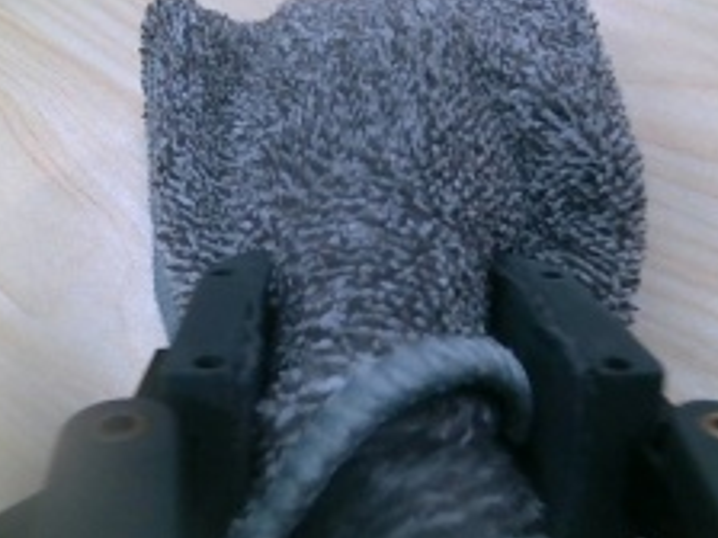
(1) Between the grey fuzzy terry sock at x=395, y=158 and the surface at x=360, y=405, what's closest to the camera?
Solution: surface at x=360, y=405
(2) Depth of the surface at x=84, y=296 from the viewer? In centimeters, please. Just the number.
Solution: 15
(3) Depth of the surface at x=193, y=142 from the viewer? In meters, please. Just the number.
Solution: 0.12
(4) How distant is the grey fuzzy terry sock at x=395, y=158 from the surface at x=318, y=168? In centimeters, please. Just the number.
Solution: 1
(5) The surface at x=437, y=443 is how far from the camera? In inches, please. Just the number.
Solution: 3
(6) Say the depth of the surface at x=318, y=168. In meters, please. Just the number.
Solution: 0.10
